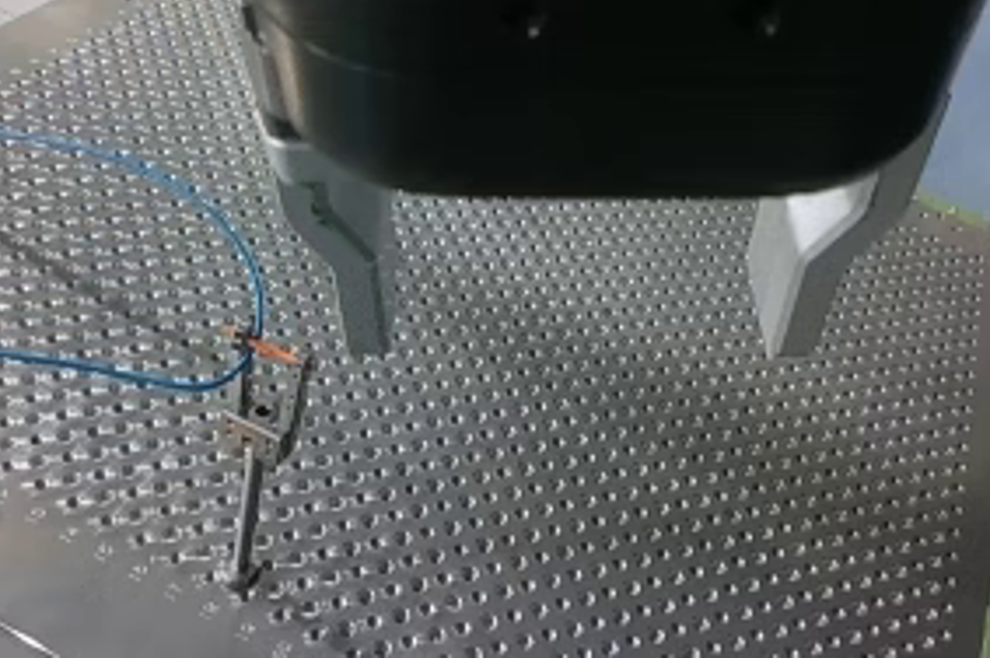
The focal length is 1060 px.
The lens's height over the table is 48 centimeters.
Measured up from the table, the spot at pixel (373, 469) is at 0 centimeters.
